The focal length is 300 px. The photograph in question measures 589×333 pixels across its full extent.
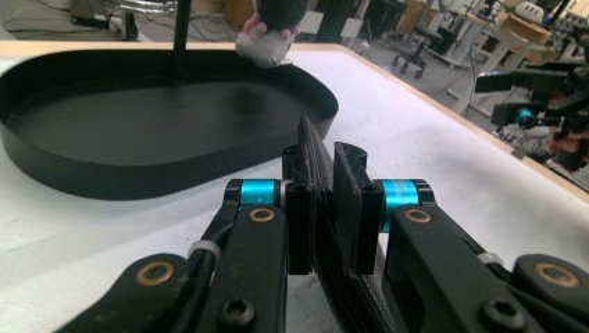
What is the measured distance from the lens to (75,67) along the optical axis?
249 millimetres

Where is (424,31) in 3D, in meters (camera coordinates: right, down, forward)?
(1.481, -1.549, 3.424)

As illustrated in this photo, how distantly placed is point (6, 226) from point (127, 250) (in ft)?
0.20

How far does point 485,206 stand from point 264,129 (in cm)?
25.8

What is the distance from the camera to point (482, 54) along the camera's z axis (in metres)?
3.15

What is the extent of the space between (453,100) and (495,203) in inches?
114.54

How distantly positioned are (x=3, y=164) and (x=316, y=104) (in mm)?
283

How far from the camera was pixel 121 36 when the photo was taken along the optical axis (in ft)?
5.64

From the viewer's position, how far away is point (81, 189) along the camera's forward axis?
178 mm

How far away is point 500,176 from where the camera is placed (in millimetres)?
409

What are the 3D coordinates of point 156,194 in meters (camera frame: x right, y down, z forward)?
(-0.091, 0.019, 0.198)

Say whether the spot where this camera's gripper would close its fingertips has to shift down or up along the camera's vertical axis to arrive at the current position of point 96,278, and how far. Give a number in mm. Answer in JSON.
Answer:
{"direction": "down", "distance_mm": 49}

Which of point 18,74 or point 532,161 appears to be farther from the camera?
point 532,161

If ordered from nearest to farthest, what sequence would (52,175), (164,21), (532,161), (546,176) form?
1. (52,175)
2. (546,176)
3. (532,161)
4. (164,21)

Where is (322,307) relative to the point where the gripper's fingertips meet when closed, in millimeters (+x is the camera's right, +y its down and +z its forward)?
(7, 77, 66)

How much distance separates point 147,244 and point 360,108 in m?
0.33

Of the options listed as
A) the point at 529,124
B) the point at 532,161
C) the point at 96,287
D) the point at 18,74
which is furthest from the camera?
the point at 532,161

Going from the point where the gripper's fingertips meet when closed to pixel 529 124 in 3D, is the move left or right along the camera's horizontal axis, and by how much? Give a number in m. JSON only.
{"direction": "right", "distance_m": 0.224}

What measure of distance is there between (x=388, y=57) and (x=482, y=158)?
3.21m

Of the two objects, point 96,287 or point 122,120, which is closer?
point 96,287

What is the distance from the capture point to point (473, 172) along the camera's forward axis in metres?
0.39

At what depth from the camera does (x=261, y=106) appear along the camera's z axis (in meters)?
0.34

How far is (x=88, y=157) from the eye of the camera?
206 mm

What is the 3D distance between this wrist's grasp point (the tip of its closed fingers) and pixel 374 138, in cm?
27.7

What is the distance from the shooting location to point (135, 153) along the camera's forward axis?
223mm

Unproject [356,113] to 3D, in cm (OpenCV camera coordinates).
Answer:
(8.4, -7.3, 41.0)

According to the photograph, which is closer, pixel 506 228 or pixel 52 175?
pixel 52 175
